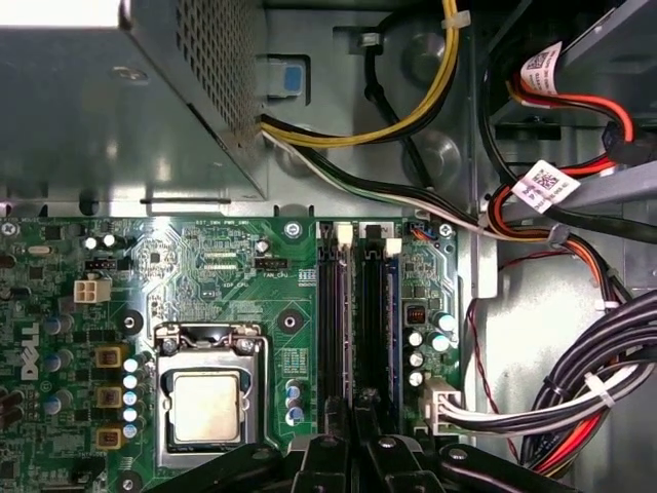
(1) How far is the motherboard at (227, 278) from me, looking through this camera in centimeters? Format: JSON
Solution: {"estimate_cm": 19.2}
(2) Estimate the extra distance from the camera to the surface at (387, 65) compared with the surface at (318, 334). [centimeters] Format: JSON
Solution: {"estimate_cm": 2.8}
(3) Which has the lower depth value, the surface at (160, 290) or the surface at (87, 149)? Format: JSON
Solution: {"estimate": "surface at (87, 149)"}
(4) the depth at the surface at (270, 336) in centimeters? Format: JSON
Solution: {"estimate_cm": 19.1}
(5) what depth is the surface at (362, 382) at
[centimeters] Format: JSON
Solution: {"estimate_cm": 18.3}
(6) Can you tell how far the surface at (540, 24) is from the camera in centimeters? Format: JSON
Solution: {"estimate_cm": 14.0}
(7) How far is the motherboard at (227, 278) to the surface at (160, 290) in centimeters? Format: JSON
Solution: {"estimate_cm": 3.2}
